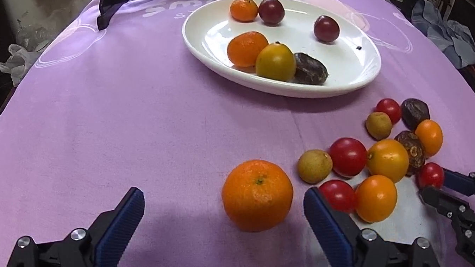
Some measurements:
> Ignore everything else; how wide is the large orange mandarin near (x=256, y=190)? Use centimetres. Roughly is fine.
It measures about 4cm.
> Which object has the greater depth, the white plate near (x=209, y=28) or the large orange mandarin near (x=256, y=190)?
The white plate is deeper.
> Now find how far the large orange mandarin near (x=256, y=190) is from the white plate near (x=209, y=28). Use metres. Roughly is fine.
~0.24m
